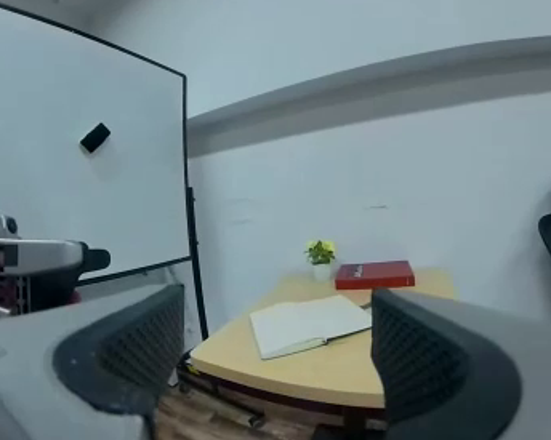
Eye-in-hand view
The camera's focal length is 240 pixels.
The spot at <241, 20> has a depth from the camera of 36 inches.
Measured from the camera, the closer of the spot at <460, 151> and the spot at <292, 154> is the spot at <460, 151>.
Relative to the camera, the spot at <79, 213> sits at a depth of 26 inches.
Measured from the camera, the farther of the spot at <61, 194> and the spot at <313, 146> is the spot at <313, 146>.
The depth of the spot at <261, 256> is 45 inches.
